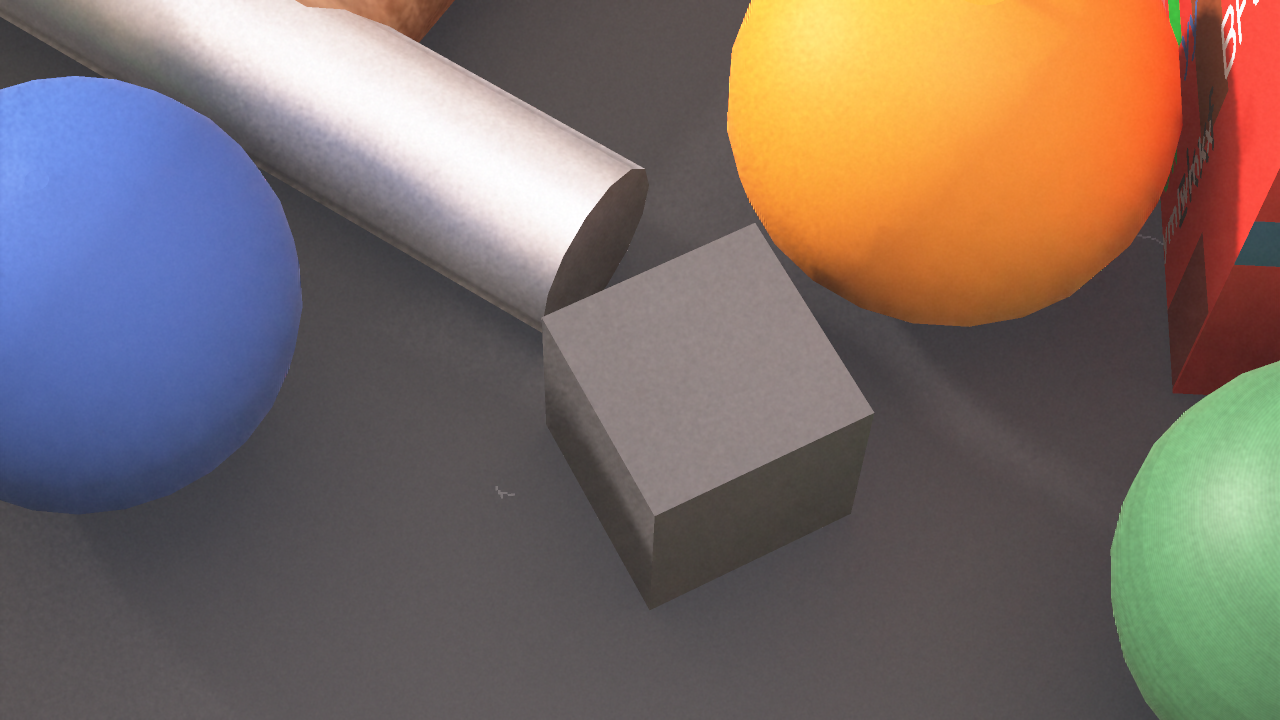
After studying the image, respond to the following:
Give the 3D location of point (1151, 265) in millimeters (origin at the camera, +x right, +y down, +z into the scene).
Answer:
(75, -14, 348)

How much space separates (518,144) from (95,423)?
2.83 inches

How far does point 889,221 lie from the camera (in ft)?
0.997

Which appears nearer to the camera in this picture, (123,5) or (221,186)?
(221,186)

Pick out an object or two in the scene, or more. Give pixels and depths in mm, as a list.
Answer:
- ball (132, 295): 285 mm

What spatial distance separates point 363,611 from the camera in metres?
0.321

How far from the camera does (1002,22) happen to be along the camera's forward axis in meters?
0.299

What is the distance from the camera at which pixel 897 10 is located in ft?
0.986

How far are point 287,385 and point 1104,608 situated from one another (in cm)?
11.8

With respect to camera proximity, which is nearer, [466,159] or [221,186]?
[221,186]

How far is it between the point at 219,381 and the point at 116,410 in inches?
0.53

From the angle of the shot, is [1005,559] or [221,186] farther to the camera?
[1005,559]

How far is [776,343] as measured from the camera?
30.5cm

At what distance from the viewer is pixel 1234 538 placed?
0.900ft

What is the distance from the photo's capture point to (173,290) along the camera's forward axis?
0.287 m

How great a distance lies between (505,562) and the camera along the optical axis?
0.325 metres

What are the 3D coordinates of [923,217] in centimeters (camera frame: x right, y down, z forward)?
(3.6, -1.8, 30.2)

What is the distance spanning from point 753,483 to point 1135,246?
0.082 metres
